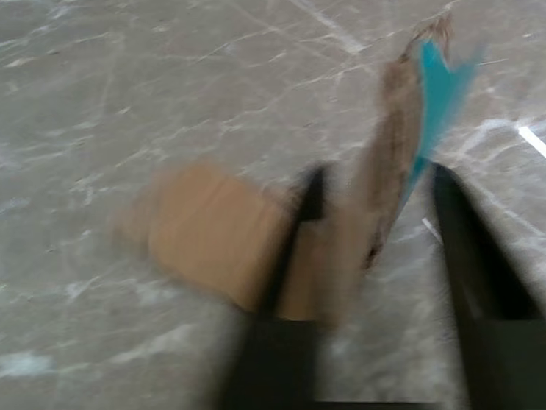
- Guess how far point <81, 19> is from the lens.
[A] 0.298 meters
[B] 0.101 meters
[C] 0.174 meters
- [A]
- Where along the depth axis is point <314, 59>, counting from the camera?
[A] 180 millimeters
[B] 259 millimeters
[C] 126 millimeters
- [B]
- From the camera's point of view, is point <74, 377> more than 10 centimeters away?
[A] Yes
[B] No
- [A]
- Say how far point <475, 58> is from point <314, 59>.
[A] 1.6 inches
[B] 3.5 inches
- [B]
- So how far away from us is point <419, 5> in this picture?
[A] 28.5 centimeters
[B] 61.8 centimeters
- [A]
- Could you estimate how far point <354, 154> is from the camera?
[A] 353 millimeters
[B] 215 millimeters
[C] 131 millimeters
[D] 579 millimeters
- [B]
